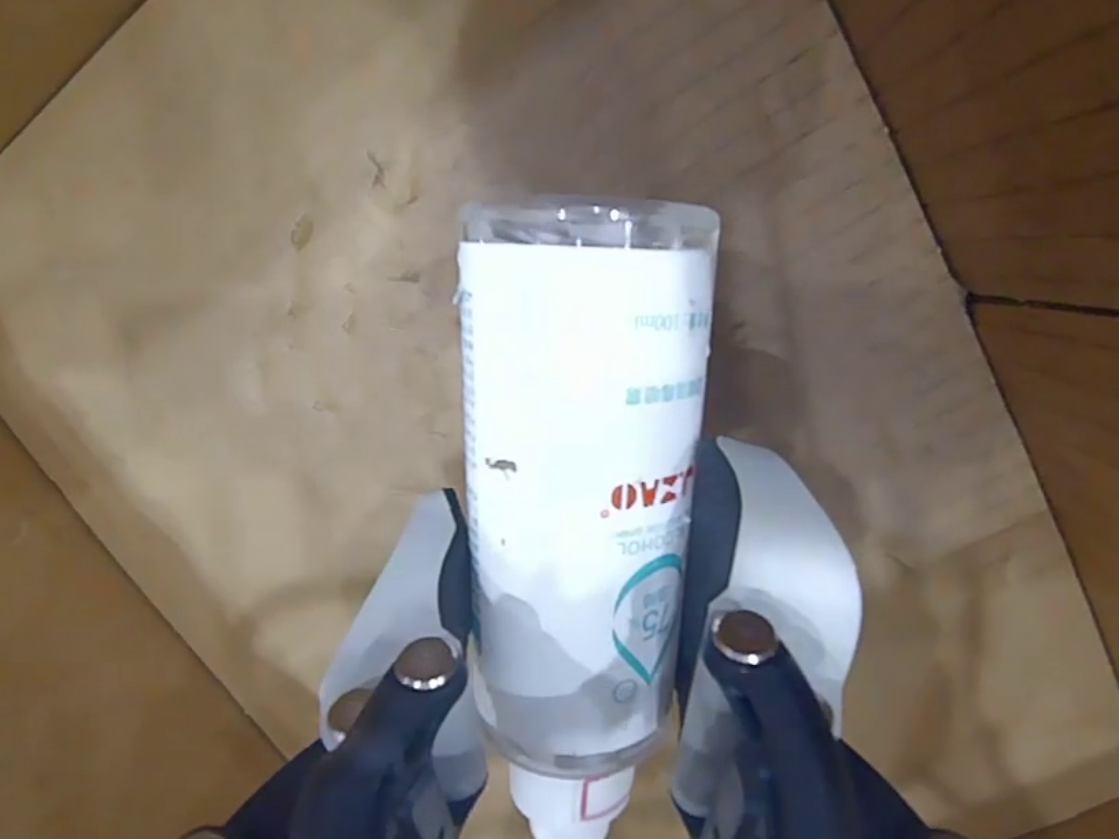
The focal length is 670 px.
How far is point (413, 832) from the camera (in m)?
0.076
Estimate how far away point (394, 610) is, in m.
0.101
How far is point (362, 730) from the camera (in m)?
0.080
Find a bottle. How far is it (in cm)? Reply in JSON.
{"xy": [586, 300], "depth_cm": 9.0}
